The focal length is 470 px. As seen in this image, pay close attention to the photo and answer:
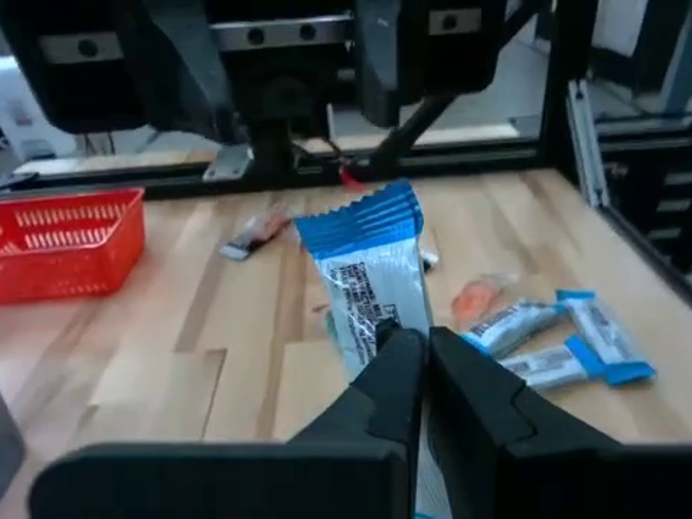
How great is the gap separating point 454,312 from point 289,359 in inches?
5.22

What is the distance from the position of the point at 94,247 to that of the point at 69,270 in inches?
1.34

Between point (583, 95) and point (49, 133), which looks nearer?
point (583, 95)

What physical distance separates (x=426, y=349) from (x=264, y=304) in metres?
0.320

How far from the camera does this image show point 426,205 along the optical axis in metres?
0.524

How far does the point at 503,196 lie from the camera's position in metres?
0.528

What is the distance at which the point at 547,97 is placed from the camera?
1.783 feet

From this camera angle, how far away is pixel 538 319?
0.334 m

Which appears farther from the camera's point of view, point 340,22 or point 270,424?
point 270,424

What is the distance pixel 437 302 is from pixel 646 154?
395 mm

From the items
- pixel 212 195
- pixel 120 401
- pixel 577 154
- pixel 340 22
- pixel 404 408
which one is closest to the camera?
pixel 404 408

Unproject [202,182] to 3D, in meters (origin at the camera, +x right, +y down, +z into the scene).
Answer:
(-0.175, -0.095, 0.589)

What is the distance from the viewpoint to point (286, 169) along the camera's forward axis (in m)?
0.591

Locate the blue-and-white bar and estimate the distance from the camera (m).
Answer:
(375, 281), 0.109 m

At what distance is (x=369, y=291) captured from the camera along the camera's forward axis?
0.359 ft

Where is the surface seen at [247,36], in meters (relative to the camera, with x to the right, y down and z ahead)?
(-0.037, -0.085, 0.182)

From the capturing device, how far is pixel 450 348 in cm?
8.9

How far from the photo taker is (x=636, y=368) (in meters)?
0.290

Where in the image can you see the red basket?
(39, 245)
